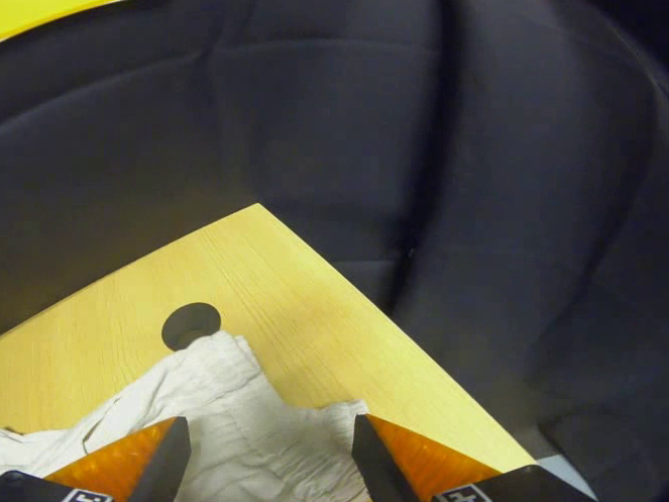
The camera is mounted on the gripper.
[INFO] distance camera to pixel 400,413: 18.3 centimetres
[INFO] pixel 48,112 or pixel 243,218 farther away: Pixel 243,218
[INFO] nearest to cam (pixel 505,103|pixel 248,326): Pixel 248,326
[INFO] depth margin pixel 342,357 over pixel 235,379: 3.2 centimetres
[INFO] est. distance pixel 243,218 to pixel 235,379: 21.7 centimetres
